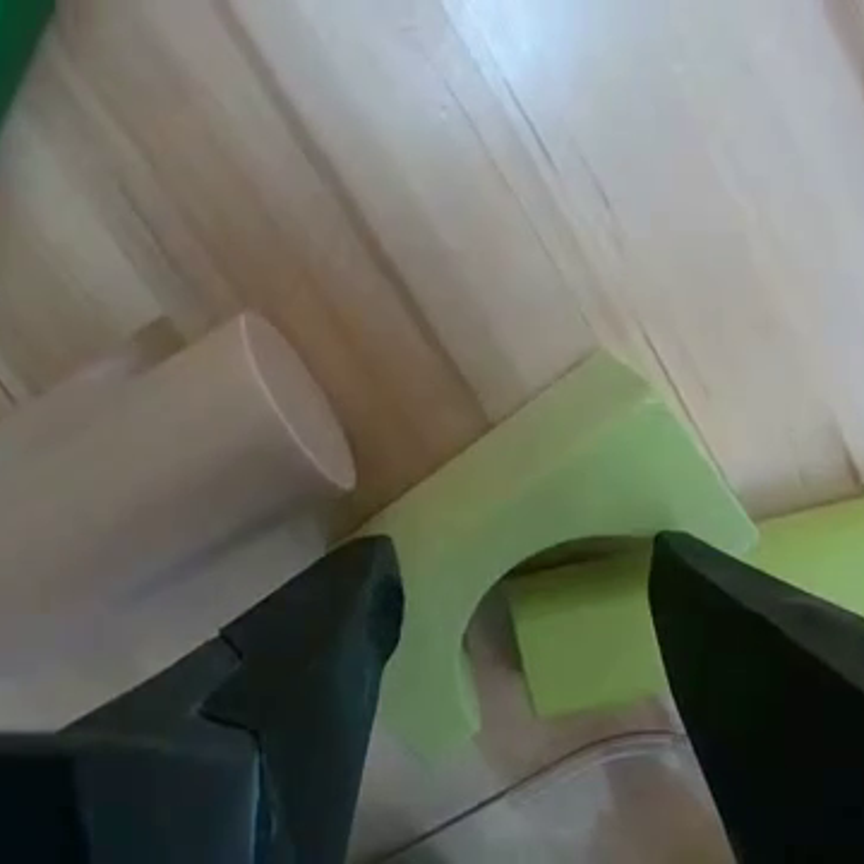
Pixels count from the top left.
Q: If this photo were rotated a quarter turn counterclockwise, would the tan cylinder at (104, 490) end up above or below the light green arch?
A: below
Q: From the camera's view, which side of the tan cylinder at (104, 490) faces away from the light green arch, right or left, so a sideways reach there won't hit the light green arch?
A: left
